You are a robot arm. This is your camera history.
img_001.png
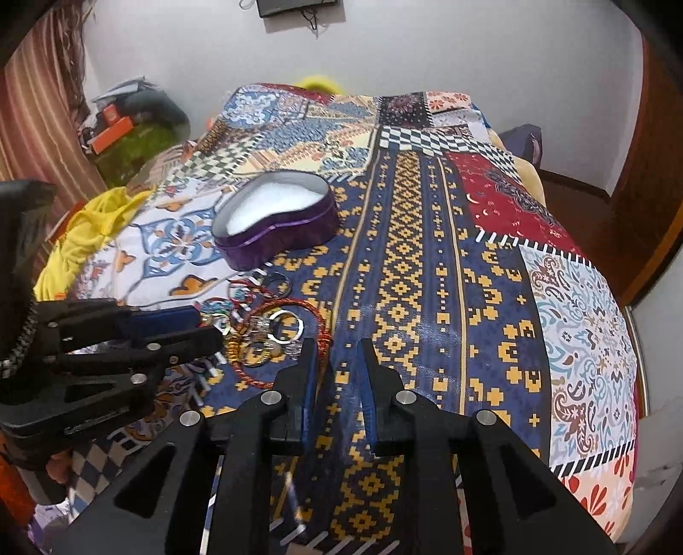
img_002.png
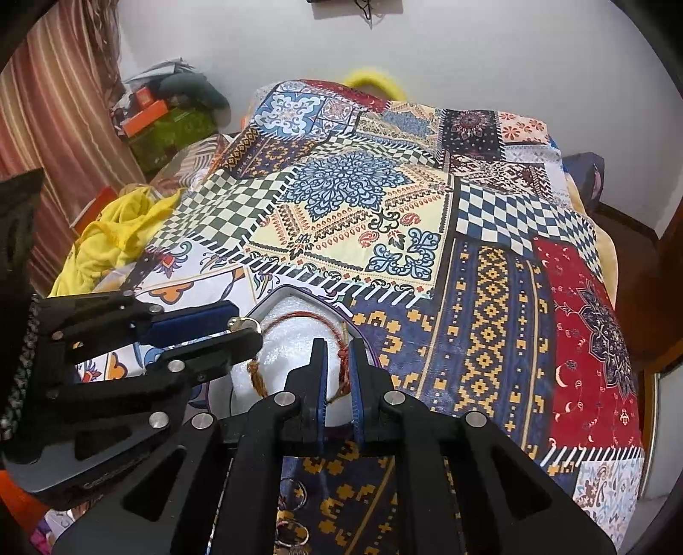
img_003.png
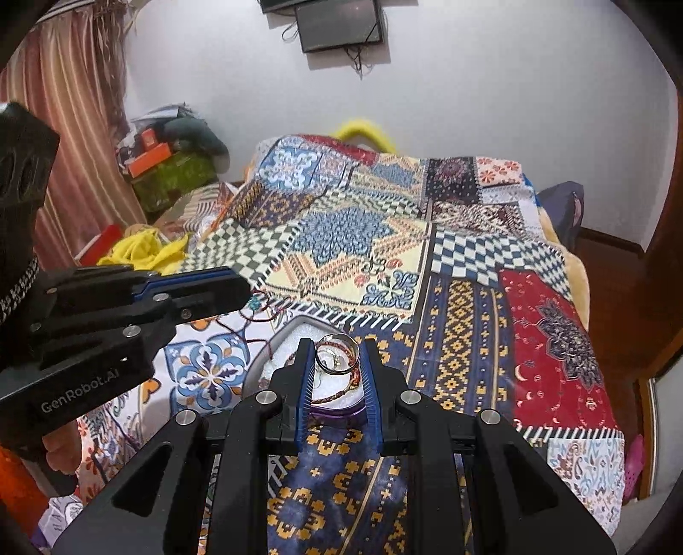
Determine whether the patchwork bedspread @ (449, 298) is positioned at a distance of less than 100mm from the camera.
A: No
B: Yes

A: No

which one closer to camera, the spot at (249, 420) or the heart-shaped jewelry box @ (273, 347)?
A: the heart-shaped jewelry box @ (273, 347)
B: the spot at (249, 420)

B: the spot at (249, 420)

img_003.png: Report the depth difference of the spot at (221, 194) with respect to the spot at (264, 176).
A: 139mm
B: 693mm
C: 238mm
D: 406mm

D: 406mm

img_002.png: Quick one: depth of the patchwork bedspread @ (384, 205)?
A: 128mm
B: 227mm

B: 227mm

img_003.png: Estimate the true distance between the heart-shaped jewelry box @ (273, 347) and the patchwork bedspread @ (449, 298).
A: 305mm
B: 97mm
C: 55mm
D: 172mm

D: 172mm

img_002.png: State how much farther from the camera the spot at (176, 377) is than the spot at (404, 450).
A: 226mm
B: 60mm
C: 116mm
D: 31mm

D: 31mm

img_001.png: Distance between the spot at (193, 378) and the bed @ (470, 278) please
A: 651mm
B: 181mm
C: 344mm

B: 181mm

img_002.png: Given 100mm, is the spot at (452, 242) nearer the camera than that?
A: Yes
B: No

B: No

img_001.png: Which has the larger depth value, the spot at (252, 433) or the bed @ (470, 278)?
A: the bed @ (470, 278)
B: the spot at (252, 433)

A: the bed @ (470, 278)

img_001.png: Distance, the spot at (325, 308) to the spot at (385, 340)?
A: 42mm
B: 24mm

A: 42mm

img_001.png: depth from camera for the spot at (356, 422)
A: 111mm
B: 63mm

A: 111mm

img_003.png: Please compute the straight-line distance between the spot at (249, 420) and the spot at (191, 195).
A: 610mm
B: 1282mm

B: 1282mm

